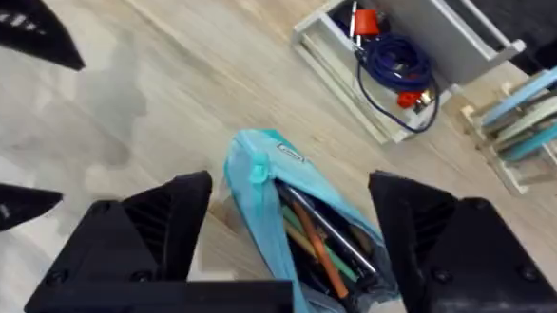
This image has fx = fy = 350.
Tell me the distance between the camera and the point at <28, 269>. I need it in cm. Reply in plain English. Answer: The depth is 37.0 centimeters.
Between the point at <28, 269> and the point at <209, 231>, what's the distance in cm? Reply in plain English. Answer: Best guess: 18.8 centimeters.
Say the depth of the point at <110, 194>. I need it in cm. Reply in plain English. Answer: The depth is 39.2 centimeters.
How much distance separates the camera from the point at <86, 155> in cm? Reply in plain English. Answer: About 39.9 centimeters from the camera.
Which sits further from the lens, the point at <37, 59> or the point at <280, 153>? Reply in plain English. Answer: The point at <37, 59> is the farther one.
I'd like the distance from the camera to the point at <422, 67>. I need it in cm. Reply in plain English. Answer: Estimated at 39.2 centimeters.
